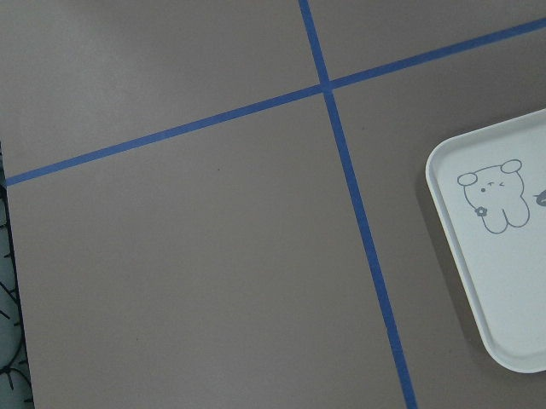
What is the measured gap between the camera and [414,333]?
0.37m

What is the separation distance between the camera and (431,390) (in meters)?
0.36

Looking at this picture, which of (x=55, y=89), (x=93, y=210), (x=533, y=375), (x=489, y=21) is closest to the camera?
(x=533, y=375)

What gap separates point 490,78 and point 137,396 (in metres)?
0.48

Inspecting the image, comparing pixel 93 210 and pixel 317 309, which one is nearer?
pixel 317 309

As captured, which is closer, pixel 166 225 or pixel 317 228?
pixel 317 228

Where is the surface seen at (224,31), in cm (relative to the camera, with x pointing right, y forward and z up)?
(-5.5, 44.7, 19.8)

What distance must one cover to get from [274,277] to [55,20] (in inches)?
16.45

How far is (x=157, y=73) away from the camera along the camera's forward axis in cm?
45.6

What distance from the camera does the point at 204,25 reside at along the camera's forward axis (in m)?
0.45

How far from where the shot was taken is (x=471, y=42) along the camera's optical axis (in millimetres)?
398

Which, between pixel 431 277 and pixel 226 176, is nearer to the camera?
pixel 431 277

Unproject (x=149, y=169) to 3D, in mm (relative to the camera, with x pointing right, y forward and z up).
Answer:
(-138, 443, 41)

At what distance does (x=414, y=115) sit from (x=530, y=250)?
0.546 ft

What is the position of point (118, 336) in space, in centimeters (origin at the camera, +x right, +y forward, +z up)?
(-16.7, 42.5, -14.0)

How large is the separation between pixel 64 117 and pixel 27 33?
0.13 metres

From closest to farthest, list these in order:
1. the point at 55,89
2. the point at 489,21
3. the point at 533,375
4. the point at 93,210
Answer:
the point at 533,375
the point at 489,21
the point at 93,210
the point at 55,89

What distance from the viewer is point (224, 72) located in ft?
1.45

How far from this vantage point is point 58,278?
44.6cm

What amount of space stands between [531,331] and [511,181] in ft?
0.45

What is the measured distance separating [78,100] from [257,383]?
14.93 inches

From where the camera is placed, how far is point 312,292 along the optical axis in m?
0.40

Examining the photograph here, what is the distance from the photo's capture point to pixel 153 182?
17.33 inches
